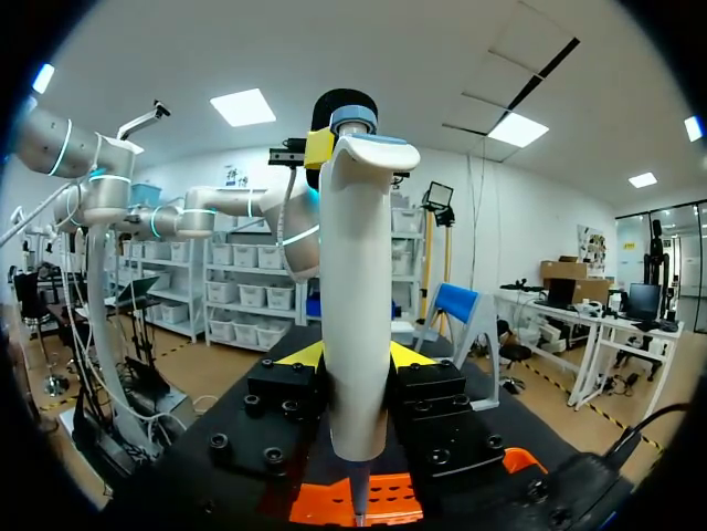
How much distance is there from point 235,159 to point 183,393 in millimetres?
3007

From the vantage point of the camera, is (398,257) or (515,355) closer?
(515,355)

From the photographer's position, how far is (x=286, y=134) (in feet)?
8.405

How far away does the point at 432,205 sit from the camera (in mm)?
2049

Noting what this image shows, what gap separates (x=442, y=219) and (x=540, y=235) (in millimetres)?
1942

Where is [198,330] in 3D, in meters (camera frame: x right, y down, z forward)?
(-1.965, 0.869, 2.273)

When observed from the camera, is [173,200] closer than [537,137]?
No

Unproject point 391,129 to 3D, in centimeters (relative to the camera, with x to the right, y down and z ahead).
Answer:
(39.2, -153.1, 244.8)

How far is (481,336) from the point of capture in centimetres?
268.7

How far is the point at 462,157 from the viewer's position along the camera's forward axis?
9.149ft

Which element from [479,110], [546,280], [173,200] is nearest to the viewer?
[479,110]

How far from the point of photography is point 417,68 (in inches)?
53.52

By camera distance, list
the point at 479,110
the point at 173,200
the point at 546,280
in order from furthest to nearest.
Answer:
the point at 546,280 > the point at 173,200 > the point at 479,110

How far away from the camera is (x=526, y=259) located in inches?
108.63

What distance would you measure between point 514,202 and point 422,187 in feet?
4.811

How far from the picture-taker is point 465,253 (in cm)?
274.3

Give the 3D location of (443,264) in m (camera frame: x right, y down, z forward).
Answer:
(1.039, 0.069, 2.722)

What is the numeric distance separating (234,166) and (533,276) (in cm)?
461.7

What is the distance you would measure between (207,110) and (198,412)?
9.350 feet

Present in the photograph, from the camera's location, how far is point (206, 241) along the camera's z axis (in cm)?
221.6

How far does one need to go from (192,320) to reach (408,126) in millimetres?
3381

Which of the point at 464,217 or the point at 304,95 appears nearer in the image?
the point at 304,95

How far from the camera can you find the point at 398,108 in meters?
2.008
